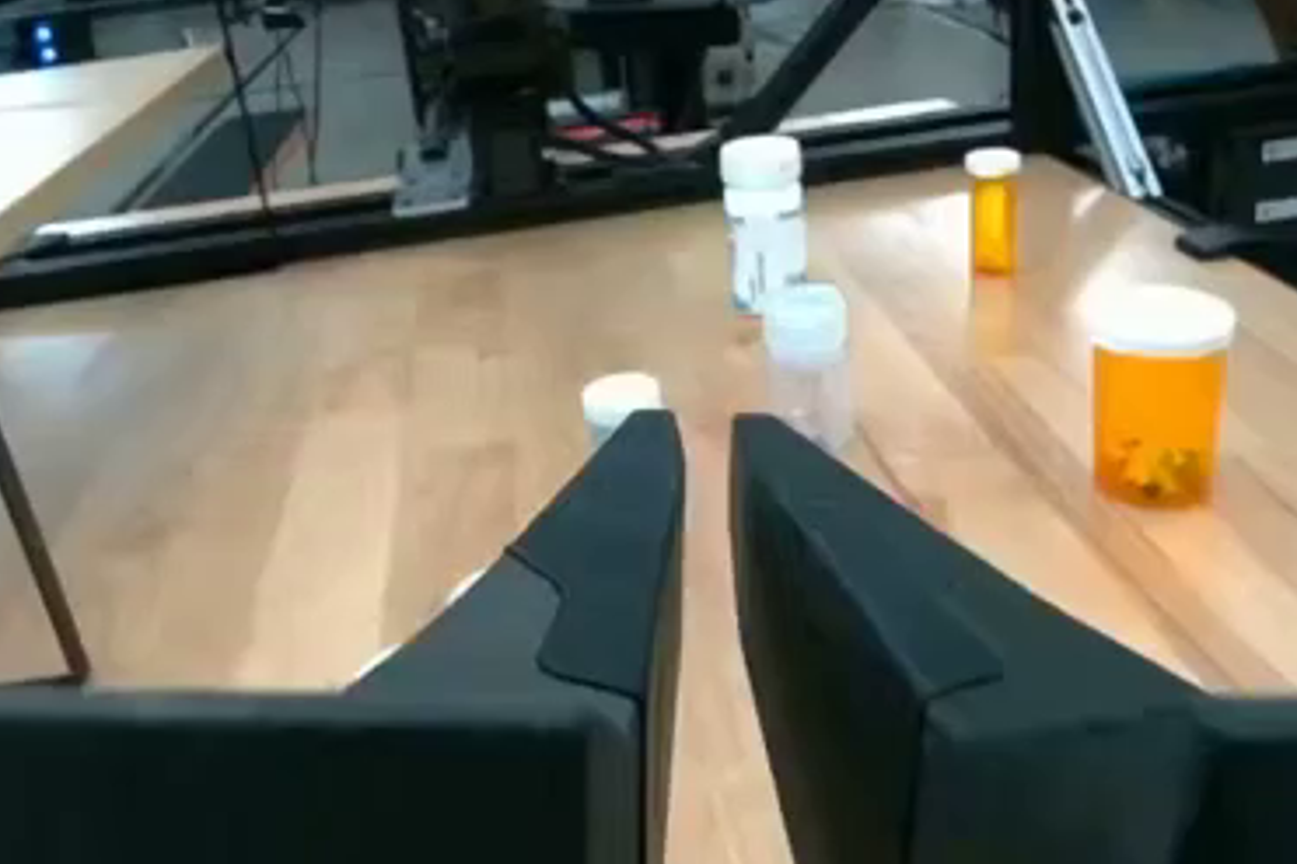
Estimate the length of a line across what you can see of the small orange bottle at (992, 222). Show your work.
Real size ≈ 6.6 cm
Edges: (992, 148), (992, 274)
Apparent size = 274 − 148 = 126 px
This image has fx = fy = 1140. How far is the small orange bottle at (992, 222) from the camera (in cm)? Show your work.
Depth = focal length × real size / apparent size = 1140 × 6.6 / 126 = 59.7 cm
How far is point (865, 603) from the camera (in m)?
0.068
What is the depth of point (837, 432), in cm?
44.8
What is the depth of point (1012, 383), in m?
0.480
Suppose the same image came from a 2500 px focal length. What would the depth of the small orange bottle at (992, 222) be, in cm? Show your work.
Depth = focal length × real size / apparent size = 2500 × 6.6 / 126 = 131.0 cm
